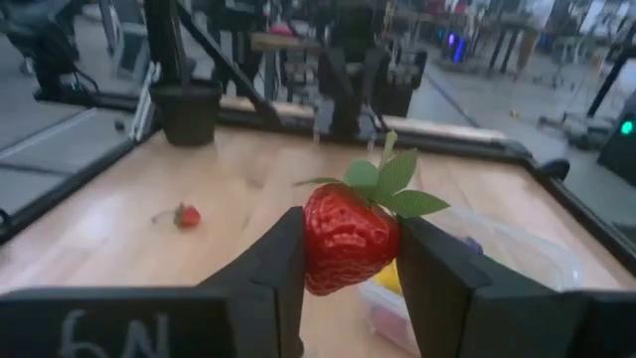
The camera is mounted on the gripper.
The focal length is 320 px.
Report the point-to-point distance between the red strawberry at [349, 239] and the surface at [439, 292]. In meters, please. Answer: About 0.028 m
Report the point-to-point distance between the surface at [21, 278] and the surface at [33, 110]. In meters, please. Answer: About 3.142 m
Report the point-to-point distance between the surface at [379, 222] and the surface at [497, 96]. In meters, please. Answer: About 5.180 m
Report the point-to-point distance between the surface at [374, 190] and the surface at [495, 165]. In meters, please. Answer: About 0.626 m
